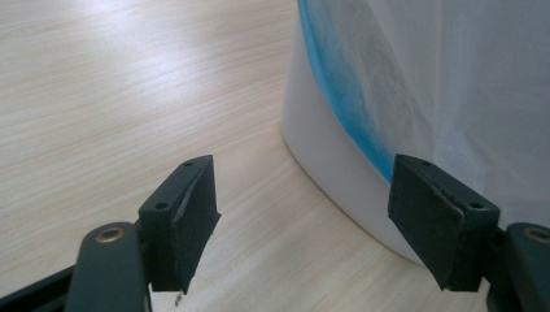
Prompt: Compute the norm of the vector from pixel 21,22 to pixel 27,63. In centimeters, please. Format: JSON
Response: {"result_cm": 7.1}

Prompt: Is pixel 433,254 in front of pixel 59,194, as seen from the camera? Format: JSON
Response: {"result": true}

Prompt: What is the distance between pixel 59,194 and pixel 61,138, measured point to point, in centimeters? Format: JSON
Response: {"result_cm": 4.8}

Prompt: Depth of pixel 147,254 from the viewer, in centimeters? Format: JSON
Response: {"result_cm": 6.8}

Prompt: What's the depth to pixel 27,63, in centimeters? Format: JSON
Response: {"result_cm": 24.4}

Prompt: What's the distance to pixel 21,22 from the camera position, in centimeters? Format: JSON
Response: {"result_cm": 27.8}

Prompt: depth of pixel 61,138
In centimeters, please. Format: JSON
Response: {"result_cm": 20.1}

